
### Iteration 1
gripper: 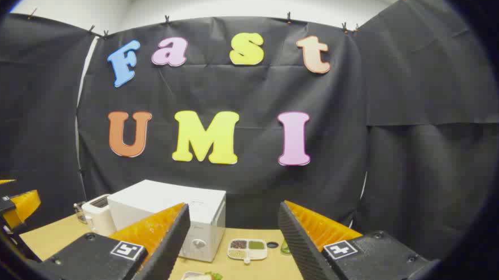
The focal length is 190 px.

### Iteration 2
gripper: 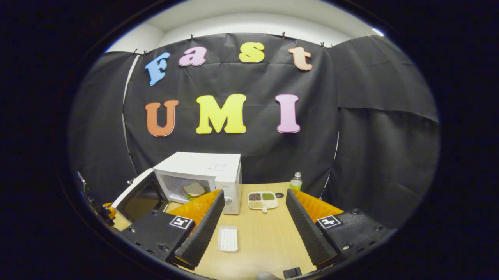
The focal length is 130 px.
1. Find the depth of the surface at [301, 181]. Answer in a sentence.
Along the camera's viewing axis, the surface at [301, 181] is 0.554 m out.
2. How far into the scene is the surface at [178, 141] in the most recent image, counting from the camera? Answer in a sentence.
The z-distance from the camera to the surface at [178, 141] in the most recent image is 0.815 m.
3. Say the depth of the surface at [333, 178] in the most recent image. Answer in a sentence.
The distance between the lens and the surface at [333, 178] in the most recent image is 0.874 m.
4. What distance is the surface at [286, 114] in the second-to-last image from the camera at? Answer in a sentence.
The distance between the camera and the surface at [286, 114] in the second-to-last image comes out to 0.924 m.
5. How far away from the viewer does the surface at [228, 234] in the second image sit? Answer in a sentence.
The surface at [228, 234] in the second image lies at roughly 0.360 m from the camera.
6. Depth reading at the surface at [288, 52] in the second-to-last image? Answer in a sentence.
The distance from the camera to the surface at [288, 52] in the second-to-last image is 0.929 m.
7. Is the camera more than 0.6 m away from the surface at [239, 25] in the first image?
Yes
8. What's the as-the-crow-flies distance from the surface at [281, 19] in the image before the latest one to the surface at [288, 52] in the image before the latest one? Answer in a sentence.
The 3D distance between the surface at [281, 19] in the image before the latest one and the surface at [288, 52] in the image before the latest one comes to 0.324 m.
